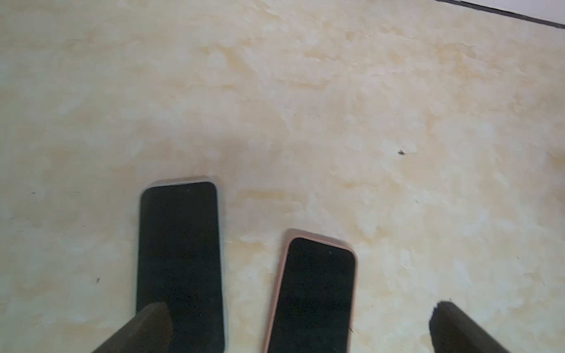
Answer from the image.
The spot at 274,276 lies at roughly 271 millimetres from the camera.
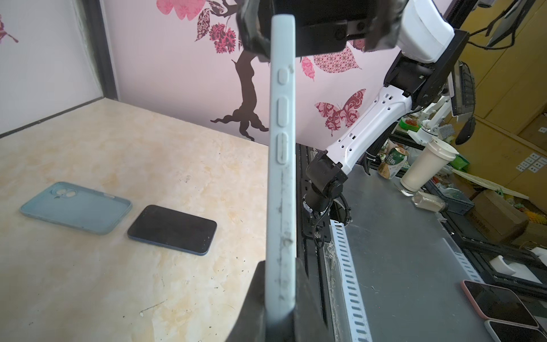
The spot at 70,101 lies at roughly 601 millimetres from the camera.
